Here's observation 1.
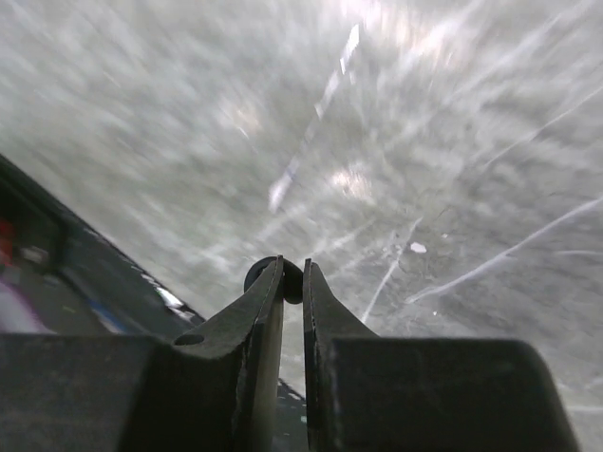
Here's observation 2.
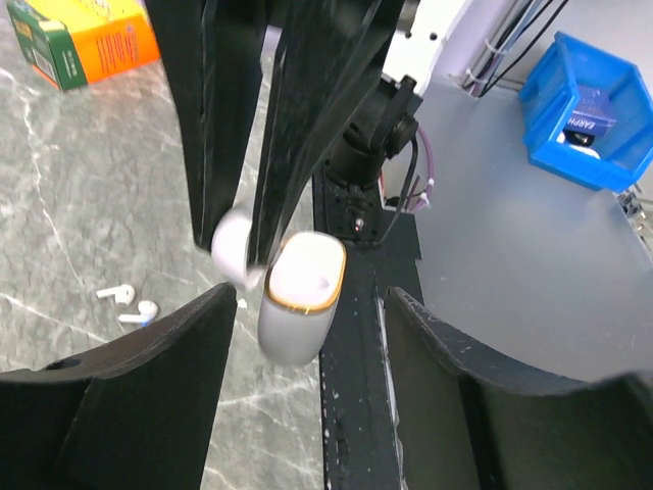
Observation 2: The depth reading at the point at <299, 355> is 12.0 cm.
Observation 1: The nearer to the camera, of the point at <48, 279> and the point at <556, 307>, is the point at <556, 307>.
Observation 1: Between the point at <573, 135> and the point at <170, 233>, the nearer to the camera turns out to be the point at <573, 135>.
